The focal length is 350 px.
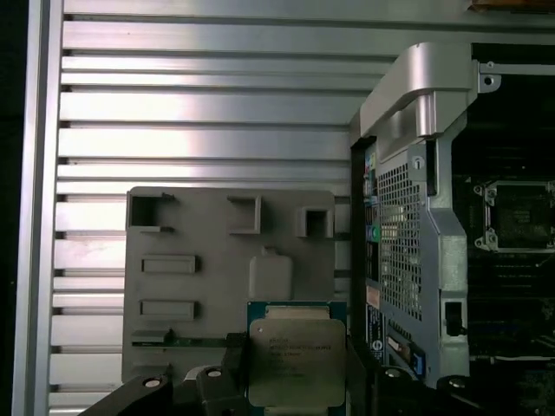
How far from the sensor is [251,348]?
151 mm

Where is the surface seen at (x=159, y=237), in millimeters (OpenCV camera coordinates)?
(-121, 27, 359)

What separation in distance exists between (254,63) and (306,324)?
1.034 feet

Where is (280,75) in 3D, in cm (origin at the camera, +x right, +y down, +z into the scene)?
(0.5, -15.0, 38.0)

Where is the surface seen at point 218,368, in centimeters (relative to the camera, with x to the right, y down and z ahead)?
(-1.9, 5.2, 11.3)

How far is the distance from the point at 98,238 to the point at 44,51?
21.6 cm

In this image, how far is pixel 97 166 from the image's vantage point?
1.211ft

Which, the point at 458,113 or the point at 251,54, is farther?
the point at 251,54

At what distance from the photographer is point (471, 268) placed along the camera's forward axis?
0.353m

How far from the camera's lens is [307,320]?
0.497 feet

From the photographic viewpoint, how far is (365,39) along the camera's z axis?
38.5cm

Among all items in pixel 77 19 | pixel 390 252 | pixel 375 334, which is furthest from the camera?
pixel 77 19

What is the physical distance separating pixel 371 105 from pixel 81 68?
0.314m

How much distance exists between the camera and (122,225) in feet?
1.200

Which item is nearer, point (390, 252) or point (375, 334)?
point (390, 252)

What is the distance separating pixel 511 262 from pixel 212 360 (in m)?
0.326

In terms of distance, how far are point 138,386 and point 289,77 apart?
0.348 meters

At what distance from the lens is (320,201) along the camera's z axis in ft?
1.207

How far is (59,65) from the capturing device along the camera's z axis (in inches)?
14.66

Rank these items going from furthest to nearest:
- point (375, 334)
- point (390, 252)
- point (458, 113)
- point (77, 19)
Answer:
point (77, 19)
point (375, 334)
point (390, 252)
point (458, 113)

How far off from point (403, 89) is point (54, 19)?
1.266 feet

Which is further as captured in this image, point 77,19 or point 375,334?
point 77,19

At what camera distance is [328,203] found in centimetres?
36.8
